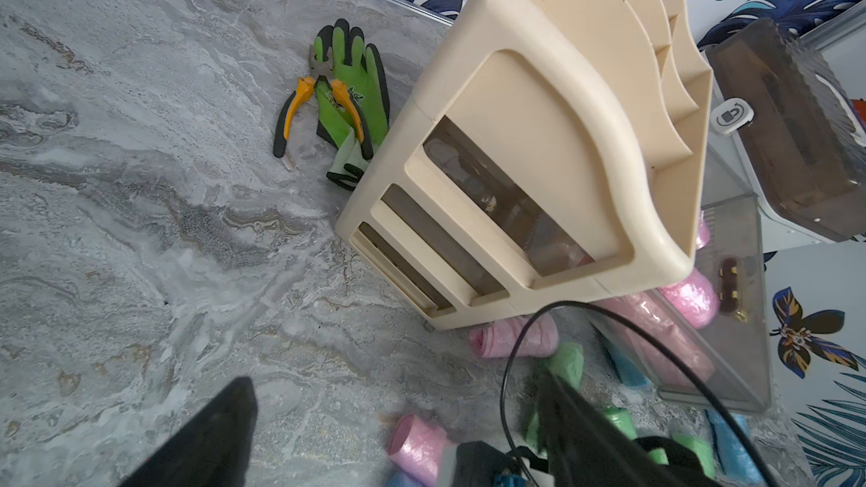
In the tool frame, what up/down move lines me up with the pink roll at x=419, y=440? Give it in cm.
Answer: 21.9 cm down
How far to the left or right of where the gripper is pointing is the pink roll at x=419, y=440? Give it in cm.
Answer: 1.7 cm right
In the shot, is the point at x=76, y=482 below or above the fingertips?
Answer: below
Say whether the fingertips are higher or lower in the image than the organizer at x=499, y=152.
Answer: lower
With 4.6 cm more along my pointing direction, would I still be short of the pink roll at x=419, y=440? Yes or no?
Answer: yes
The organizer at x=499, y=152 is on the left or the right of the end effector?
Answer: right
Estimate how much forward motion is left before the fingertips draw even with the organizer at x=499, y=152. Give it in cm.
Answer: about 11.1 cm
